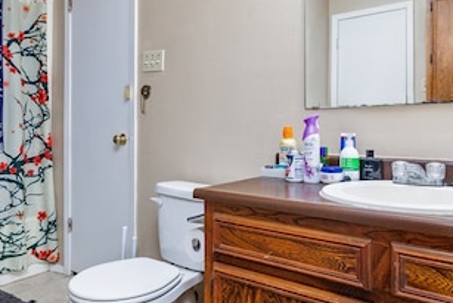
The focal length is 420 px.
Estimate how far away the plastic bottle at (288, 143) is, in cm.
153.3
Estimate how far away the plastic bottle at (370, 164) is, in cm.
140.5
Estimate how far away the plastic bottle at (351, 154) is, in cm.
141.6
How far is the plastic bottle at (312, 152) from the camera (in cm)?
142.9
